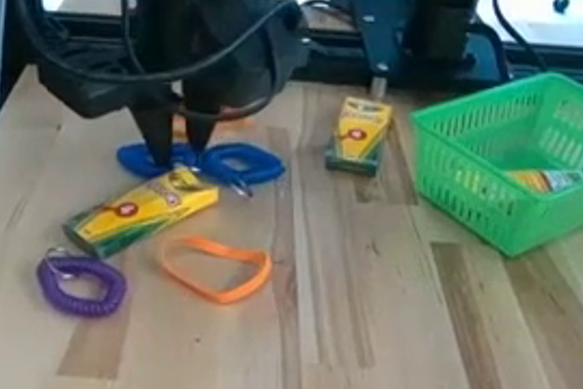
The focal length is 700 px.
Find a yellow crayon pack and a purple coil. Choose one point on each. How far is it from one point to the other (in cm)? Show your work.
Yellow crayon pack: at (117, 223), depth ≈ 42.7 cm
Purple coil: at (59, 266), depth ≈ 40.7 cm
Difference across the image ≈ 4.1 cm
Depth difference = 42.7 - 40.7 = 2.0 cm
Distance = sqrt(difference across the image^2 + depth difference^2) = sqrt(4.1^2 + 2.0^2) = 4.6 cm
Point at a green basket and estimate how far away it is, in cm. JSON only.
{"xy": [538, 124], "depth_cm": 53.0}
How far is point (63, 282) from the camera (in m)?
0.404
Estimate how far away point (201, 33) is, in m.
0.401
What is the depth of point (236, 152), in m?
0.510
